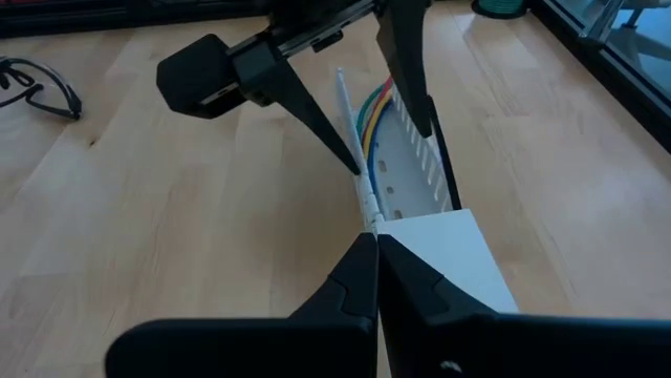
- How much depth separates point (x=211, y=271) from point (x=138, y=40)? Answer in cm. Number only.
= 22.8
- Pick the nearer of point (x=332, y=238) and the cover seen at (x=451, y=252).
= cover seen at (x=451, y=252)
- Point (x=545, y=282) is how far from the camera? Answer in cm. Number only.
= 20.2
- What's the range from the camera to point (x=65, y=66)? Answer in cm. Number only.
= 41.3
- How far are the cover seen at (x=451, y=252) and point (x=65, y=66) from each other? Answer in cm. Number only.
= 49.6
- So how far is point (x=545, y=282) from point (x=211, y=271)? Answer in cm. Number only.
= 20.7
- Give the depth of point (x=108, y=263) relative to the camera. Answer in cm. Number only.
= 23.0
- Guess how far point (x=142, y=307) is from the lens. Answer in cm. Number only.
= 20.8
